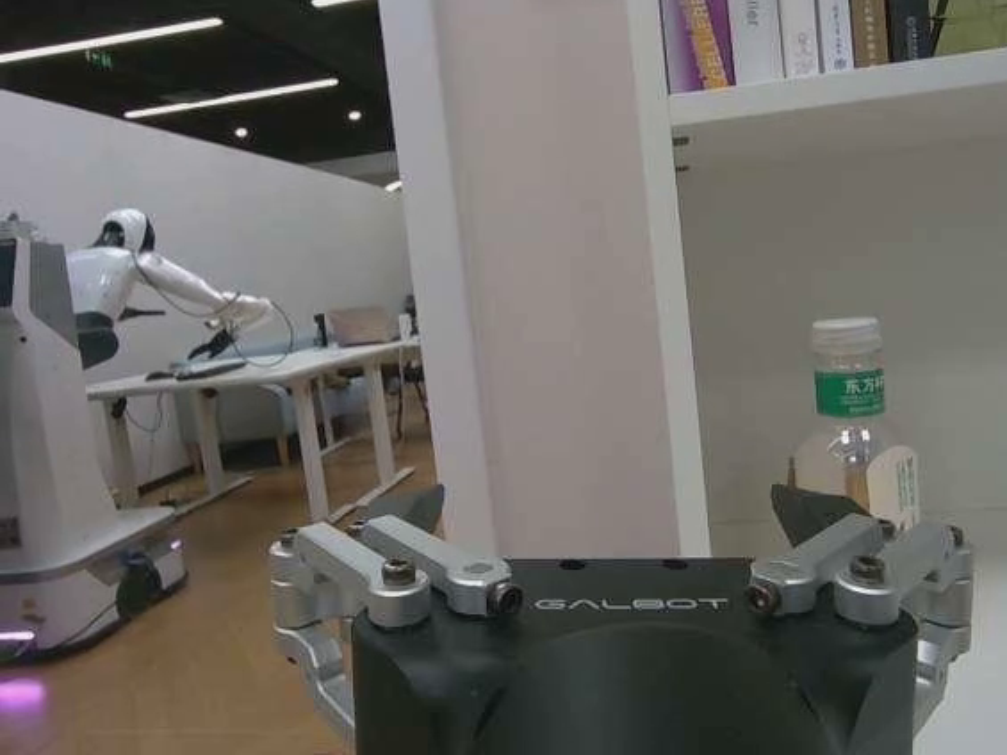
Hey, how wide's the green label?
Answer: 2.7 centimetres.
